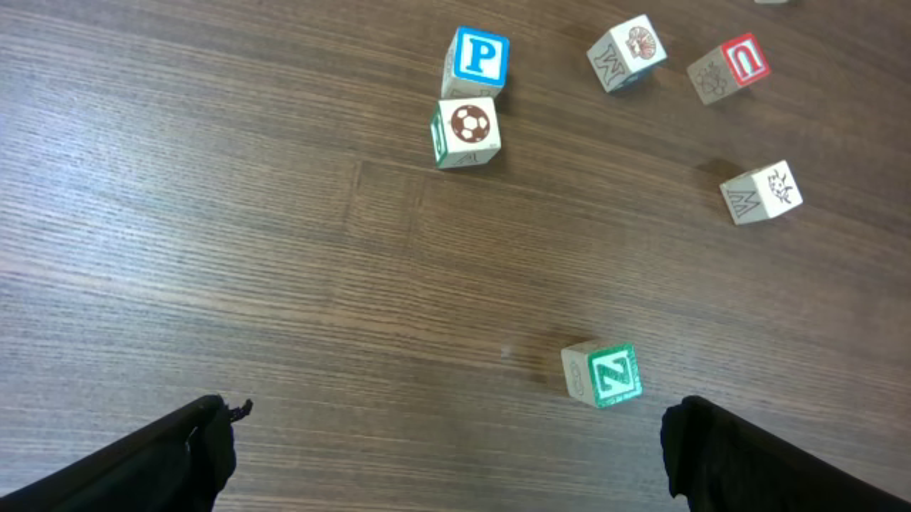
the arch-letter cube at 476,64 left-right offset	right 1.1 cm
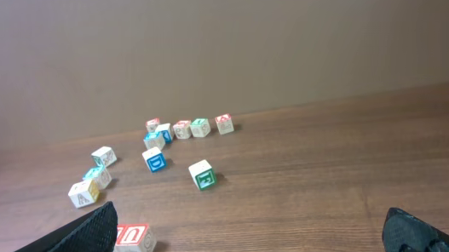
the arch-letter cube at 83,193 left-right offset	left 26.8 cm
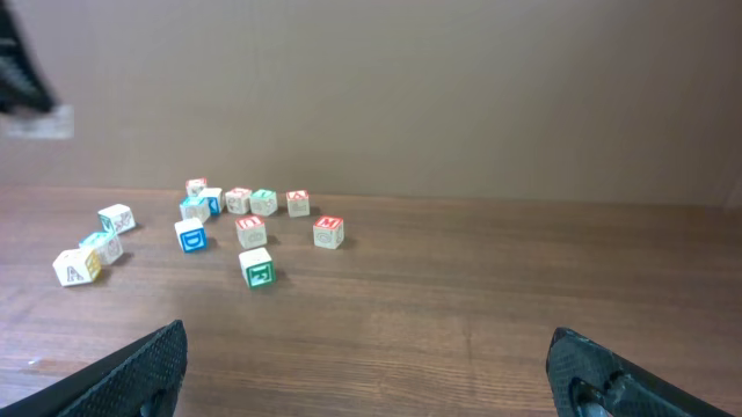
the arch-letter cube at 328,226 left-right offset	left 5.2 cm
